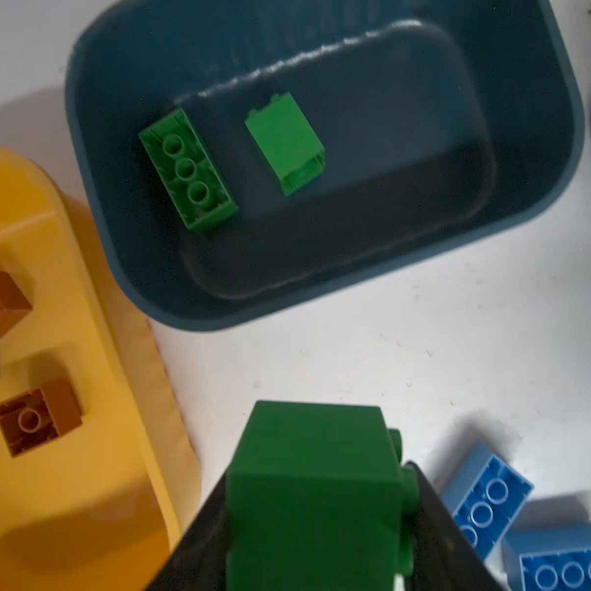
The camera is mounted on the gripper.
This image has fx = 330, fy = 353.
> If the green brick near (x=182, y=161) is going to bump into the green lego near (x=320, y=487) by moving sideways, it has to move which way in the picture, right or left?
right
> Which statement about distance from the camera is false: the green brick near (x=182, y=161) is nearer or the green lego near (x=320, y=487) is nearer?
the green brick is nearer
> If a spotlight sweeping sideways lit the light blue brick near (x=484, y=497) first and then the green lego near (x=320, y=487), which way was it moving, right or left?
left
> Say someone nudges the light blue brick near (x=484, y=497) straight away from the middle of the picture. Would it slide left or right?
right
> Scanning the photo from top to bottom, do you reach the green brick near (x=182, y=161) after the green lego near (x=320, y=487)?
no
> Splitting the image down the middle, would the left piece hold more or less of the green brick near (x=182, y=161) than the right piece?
more
